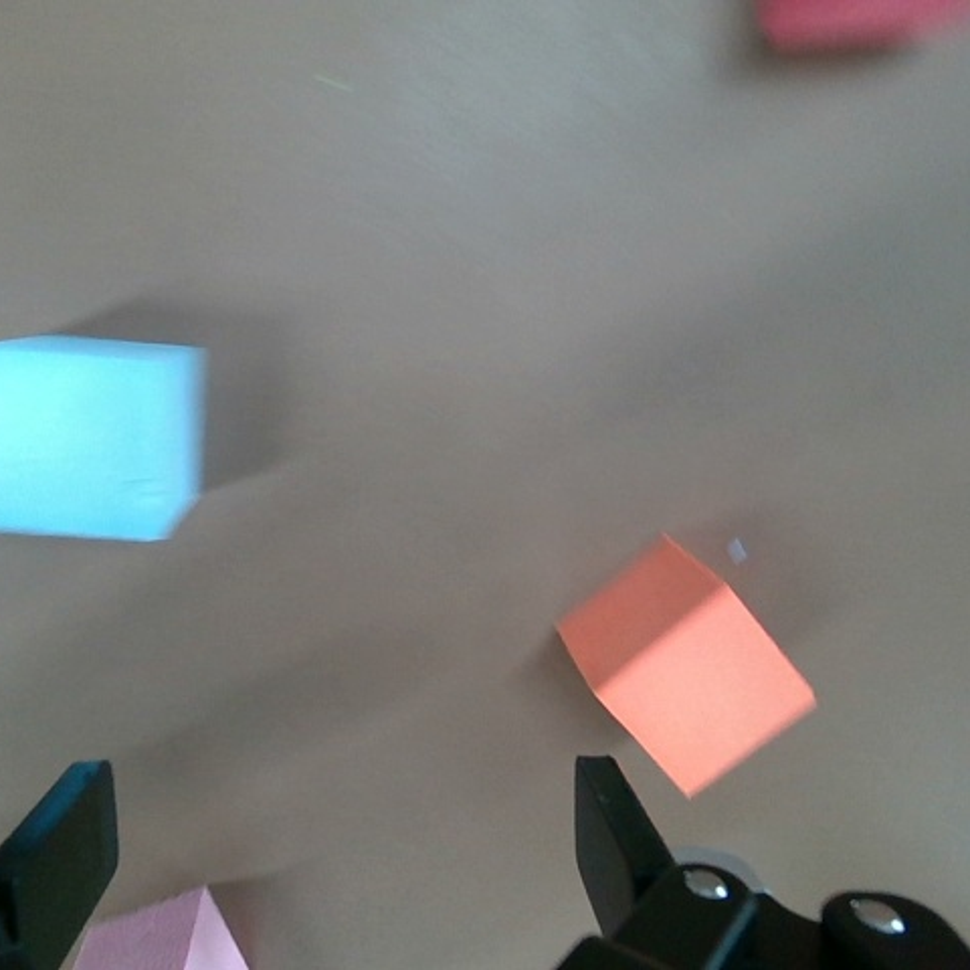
Q1. how far to the red block at (667, 647) from the fingertips
[centimeters] Number only.
A1. 16

Q2. Am I, at my fingertips, closer than 11 cm to the pink block at (174, 934)?
A2. no

Q3. What is the forward (approach-axis) distance from the jaw tips to the light blue block at (83, 425)? [centimeters] Number only.
A3. 10

